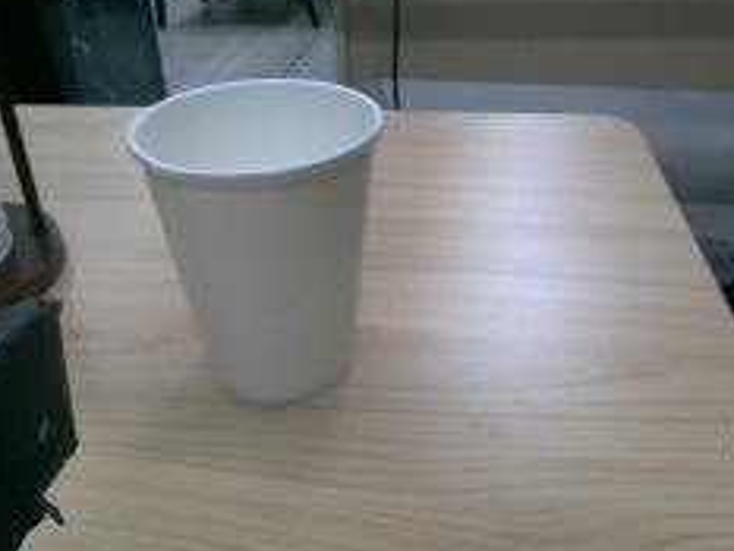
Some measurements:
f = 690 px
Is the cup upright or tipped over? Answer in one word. Upright
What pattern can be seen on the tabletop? The tabletop has a light wood grain pattern.
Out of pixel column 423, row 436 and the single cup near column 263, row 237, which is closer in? Depth-wise, of pixel column 423, row 436 and the single cup near column 263, row 237, the nearer is the single cup near column 263, row 237.
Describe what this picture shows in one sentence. A plain white cup stands on a light wooden table, with part of a dark object at the left edge.
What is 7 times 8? 7 times 8 is 56.
